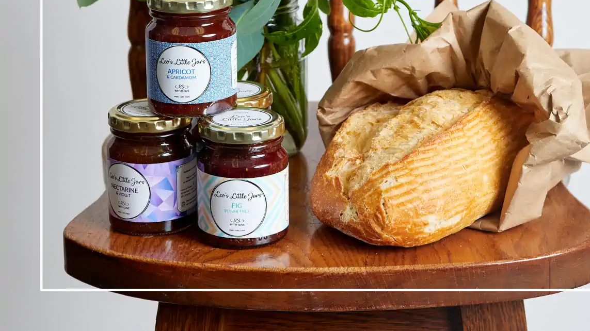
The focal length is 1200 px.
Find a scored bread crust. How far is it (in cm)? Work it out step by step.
Pixel: (419, 166)
Endpoints: (313, 208), (532, 119)
Size in the image = sqrt((532 - 313)**2 + (208 - 119)**2) = 236 px
Actual size ~ 17.0 cm
Depth = focal length * actual size / size in the image = 1200 * 17.0 / 236 = 86.4 cm
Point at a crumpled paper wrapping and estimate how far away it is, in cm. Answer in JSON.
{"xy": [530, 81], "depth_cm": 86.6}
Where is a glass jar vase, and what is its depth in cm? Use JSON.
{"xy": [283, 73], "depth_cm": 101.5}
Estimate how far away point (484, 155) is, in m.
0.873
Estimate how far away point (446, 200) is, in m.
0.846
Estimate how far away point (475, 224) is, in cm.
89.3
